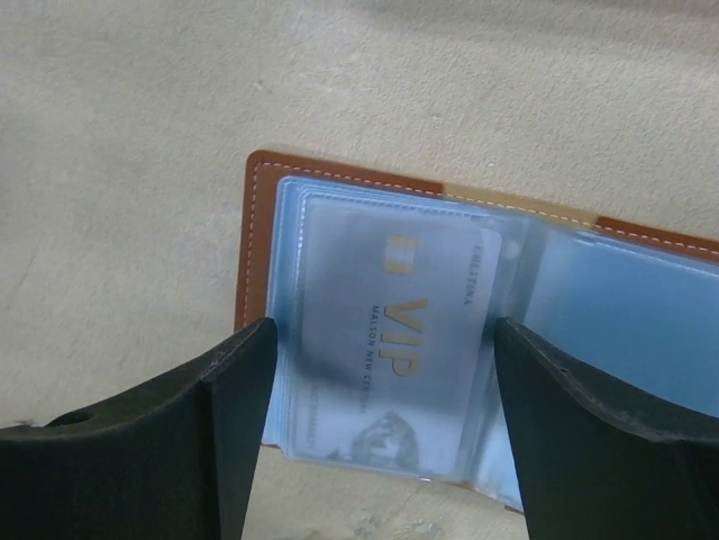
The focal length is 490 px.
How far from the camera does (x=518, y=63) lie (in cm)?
12.8

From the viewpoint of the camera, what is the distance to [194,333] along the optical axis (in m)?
0.174

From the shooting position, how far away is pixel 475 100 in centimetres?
13.3

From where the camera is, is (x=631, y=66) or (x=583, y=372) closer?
(x=583, y=372)

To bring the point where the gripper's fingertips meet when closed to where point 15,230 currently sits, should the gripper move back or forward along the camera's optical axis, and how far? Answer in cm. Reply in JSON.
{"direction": "forward", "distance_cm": 2.5}

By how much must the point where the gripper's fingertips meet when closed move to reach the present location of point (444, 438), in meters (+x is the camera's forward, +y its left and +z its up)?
(0.008, -0.020, -0.037)

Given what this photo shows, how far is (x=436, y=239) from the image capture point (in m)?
0.137

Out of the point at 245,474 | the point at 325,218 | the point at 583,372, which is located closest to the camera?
the point at 583,372

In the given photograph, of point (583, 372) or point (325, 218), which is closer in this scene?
point (583, 372)

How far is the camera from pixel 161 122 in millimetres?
152

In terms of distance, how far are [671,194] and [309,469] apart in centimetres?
15.2

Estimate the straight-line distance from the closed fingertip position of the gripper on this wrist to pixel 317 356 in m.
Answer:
0.023

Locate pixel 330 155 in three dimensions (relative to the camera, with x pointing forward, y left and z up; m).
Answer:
(0.145, 0.008, 0.033)

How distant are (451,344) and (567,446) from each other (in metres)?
0.061

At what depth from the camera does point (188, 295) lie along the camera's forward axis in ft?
0.556

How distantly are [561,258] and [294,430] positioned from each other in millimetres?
102

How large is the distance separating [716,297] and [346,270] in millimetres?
103

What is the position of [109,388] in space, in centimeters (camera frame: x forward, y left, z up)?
(18.9, 9.4, -4.5)

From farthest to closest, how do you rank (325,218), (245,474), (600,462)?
(325,218) > (245,474) > (600,462)

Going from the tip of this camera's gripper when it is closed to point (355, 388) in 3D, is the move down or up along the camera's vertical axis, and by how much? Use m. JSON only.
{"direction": "down", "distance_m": 0.020}

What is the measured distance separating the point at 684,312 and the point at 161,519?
0.134 meters

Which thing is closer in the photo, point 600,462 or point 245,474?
point 600,462

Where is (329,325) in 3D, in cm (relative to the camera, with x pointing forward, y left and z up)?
(15.0, 0.9, -1.7)

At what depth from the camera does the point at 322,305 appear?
5.84 inches

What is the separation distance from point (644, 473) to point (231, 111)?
13.5 centimetres

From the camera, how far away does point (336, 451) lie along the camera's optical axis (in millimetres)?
166

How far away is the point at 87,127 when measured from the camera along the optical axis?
157mm
